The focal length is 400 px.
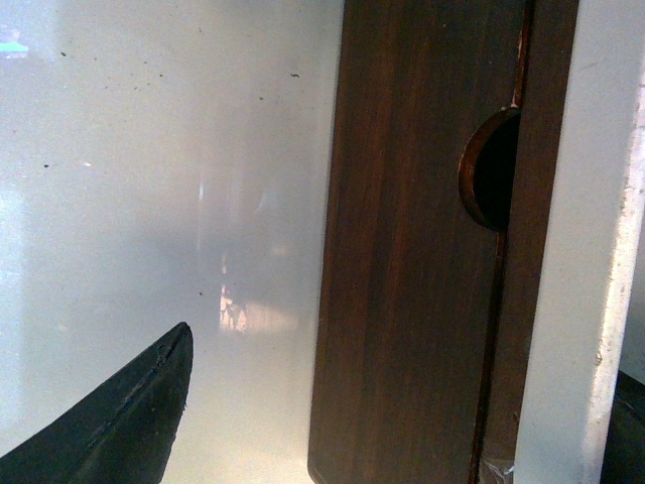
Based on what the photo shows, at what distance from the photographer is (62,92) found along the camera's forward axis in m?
0.159

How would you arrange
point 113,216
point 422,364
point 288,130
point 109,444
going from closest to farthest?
point 109,444
point 422,364
point 113,216
point 288,130

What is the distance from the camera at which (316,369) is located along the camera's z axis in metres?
0.230

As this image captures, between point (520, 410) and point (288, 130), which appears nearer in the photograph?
point (520, 410)

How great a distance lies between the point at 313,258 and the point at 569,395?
16.1 centimetres

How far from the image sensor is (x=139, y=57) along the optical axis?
0.171m

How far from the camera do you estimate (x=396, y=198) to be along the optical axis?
16.7 cm

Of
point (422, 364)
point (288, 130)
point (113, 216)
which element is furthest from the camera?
point (288, 130)

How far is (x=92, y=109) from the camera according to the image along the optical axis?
165 millimetres

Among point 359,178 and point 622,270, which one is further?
point 359,178

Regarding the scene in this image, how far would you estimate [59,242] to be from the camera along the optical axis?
0.165 meters

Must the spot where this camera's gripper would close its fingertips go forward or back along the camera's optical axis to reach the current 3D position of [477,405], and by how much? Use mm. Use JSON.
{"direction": "forward", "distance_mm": 27}

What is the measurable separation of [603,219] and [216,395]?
0.191 meters

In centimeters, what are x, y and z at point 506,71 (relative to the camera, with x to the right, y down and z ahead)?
(5.6, -5.4, 12.2)

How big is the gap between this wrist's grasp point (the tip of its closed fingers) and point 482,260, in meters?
0.054

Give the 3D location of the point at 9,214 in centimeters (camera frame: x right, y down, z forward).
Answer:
(-12.3, -1.3, 15.6)

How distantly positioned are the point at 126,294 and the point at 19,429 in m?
0.068

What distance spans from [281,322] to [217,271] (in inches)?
1.85

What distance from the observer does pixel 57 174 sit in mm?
162

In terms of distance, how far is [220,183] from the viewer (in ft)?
0.638

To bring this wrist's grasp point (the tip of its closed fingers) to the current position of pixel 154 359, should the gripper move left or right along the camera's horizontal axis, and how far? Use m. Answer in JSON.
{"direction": "left", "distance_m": 0.043}

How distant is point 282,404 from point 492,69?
0.637ft

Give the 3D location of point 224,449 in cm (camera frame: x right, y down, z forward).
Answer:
(-5.3, 10.9, 21.4)

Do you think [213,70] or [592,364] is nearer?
[592,364]

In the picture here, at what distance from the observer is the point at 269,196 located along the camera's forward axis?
208 millimetres

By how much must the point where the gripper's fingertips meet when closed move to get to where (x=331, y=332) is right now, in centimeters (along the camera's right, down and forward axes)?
(-0.3, 2.3, 11.5)

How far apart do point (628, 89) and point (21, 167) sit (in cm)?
19.2
